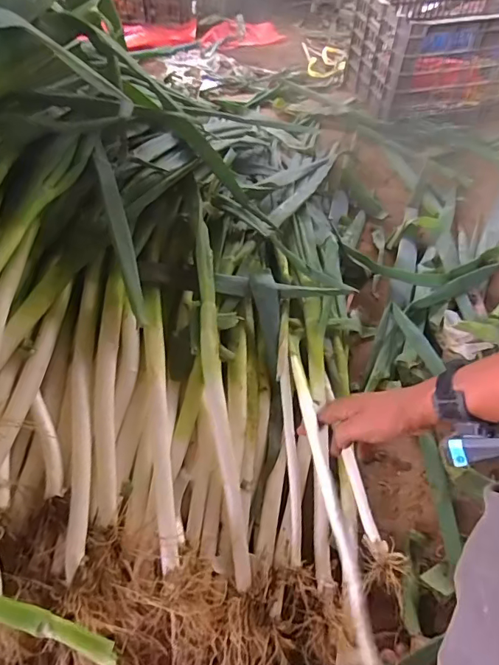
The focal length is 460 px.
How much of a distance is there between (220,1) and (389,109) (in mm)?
717

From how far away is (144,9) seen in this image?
140.1 centimetres

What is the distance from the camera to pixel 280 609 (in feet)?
1.824

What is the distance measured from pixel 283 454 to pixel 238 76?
1088 mm

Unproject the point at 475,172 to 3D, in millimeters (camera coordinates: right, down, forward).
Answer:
(526, -374, 1044)

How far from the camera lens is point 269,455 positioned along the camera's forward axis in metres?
0.645

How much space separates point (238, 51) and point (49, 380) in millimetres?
1201

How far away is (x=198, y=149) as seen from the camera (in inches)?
26.86

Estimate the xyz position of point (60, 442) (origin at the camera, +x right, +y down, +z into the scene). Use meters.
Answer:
(-0.222, 0.127, 0.546)

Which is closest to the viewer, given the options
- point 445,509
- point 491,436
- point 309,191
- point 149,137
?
point 491,436

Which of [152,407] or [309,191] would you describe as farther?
[309,191]

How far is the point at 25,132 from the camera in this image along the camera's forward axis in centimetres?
56.8

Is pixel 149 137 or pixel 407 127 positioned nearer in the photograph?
pixel 149 137

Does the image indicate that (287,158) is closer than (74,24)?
No

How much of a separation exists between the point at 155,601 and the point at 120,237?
1.401ft

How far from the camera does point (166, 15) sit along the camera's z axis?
141.8 centimetres

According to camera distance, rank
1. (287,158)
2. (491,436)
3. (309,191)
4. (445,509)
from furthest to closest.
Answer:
(287,158) → (309,191) → (445,509) → (491,436)

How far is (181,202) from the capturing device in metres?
0.729

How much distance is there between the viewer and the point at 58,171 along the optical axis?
57.4 cm

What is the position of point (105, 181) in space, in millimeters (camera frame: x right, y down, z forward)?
(-204, -214, 634)

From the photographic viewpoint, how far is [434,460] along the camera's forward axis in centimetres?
67.6

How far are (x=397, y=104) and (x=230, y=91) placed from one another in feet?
1.491

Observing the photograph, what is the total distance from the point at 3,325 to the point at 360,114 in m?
1.011
